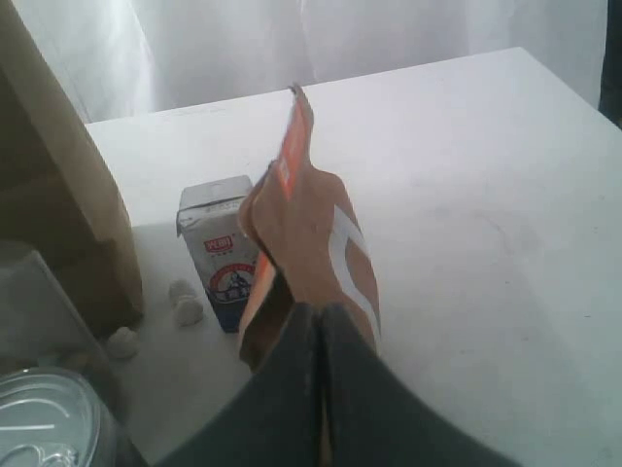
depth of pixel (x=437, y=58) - 0.774 meters.
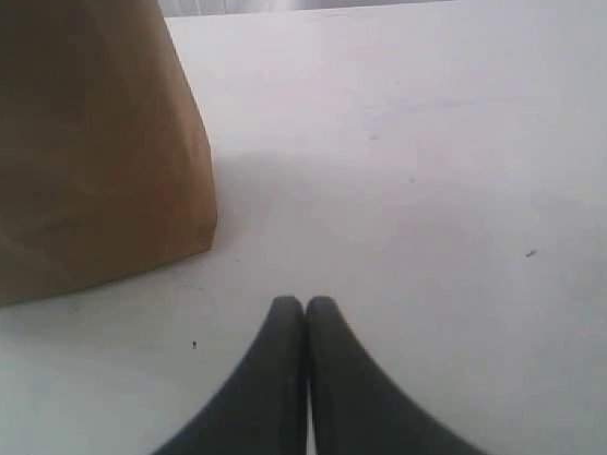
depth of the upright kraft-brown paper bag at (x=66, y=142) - 0.265 meters.
